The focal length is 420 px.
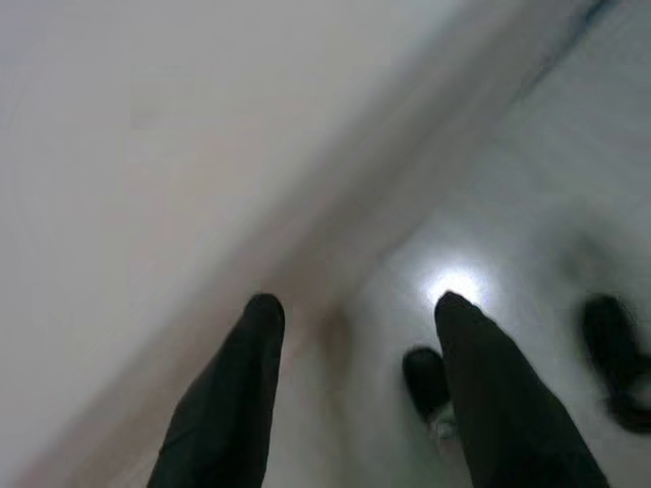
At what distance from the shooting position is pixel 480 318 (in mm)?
88

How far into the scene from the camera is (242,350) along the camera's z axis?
77 mm

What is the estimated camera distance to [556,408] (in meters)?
0.07

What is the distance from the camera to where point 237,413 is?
6.7 centimetres

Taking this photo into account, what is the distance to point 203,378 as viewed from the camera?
72 millimetres
